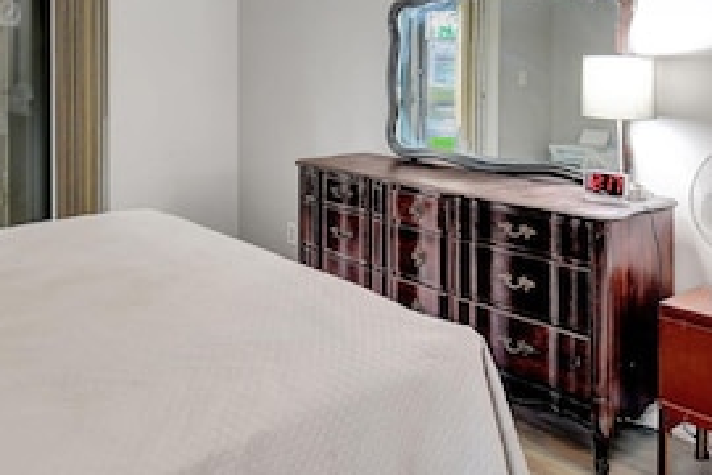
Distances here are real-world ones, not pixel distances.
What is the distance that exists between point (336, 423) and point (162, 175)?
10.4 feet

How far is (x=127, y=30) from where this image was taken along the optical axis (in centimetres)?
402

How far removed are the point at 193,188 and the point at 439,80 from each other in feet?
5.60

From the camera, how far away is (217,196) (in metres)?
4.60

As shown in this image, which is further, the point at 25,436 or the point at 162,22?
the point at 162,22

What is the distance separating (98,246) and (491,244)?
134 centimetres

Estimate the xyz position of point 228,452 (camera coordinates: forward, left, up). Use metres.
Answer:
(1.26, 0.20, -0.32)

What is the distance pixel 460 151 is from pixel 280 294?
67.6 inches

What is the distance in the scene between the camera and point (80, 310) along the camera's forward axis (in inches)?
69.1

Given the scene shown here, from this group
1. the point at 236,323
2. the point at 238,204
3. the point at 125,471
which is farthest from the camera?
the point at 238,204

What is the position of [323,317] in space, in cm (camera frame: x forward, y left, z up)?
(175, 8, -17)

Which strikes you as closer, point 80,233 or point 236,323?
point 236,323

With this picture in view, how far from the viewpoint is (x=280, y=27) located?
4.21 meters

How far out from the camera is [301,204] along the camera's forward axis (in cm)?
357

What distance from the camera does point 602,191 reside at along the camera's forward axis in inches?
111

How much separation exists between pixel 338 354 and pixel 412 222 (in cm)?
154

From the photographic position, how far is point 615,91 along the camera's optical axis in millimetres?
2707

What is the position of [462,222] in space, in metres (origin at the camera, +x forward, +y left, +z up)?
(2.89, -0.37, 0.07)

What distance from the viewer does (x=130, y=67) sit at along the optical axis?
4073mm

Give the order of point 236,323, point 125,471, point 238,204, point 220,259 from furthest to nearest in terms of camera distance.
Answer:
point 238,204, point 220,259, point 236,323, point 125,471

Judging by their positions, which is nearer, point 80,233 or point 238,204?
point 80,233

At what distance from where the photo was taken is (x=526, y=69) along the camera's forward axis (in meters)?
3.16

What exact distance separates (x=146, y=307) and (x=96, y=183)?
251 cm
